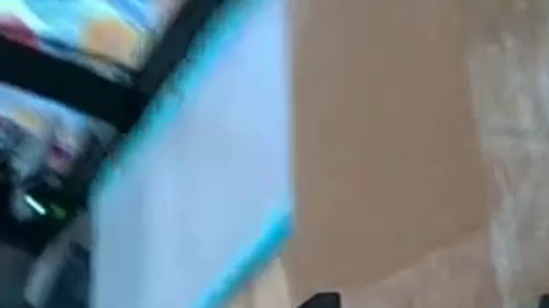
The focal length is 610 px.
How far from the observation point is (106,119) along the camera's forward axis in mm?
630

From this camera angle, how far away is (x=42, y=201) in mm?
774

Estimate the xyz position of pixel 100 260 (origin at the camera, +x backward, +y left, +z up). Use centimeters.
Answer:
(-60.1, 15.8, -10.1)

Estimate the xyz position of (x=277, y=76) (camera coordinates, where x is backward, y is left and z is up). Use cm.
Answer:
(-45.0, -0.4, 5.5)

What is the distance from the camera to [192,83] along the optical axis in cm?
57.6

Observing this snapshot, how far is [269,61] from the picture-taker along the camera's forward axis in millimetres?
469

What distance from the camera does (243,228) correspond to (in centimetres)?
41.5

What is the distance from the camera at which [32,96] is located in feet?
1.97

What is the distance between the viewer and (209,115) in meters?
0.52

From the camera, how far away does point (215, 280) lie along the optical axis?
1.384ft

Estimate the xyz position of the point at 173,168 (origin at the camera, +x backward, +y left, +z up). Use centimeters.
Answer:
(-54.8, 8.2, -1.3)

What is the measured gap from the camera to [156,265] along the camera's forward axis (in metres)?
0.51
